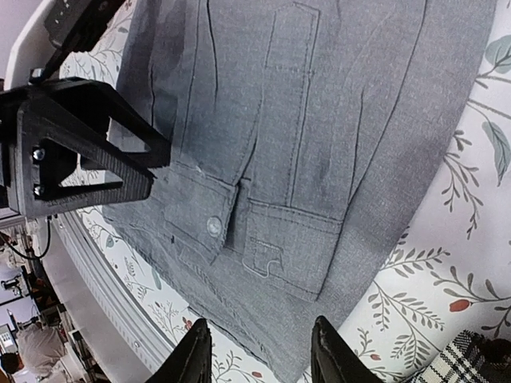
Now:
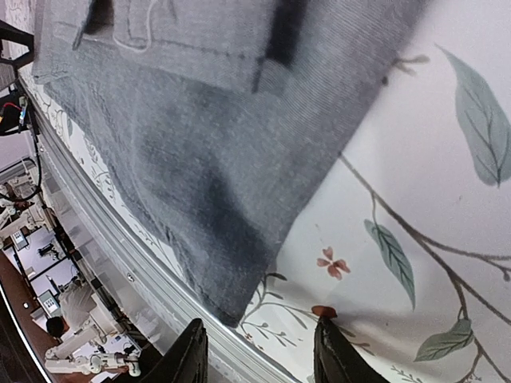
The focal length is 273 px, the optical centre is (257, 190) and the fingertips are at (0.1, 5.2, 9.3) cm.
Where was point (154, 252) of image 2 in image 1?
[166, 335]
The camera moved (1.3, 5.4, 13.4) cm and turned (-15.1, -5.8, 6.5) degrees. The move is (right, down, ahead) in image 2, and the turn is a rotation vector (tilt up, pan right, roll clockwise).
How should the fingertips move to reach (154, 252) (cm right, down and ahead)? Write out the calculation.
Same point in image 1: (166, 335)
Lens distortion: too large to triangulate
Depth by eye ≈ 17.2 cm
Right of the camera ≈ -6.9 cm
Down from the camera ≈ 4.2 cm
Offset = (right, down, depth) - fingertips = (-6.9, 4.2, 17.2) - (0.1, 5.2, 9.3) = (-7.0, -1.0, 7.9) cm
Between the fingers? no
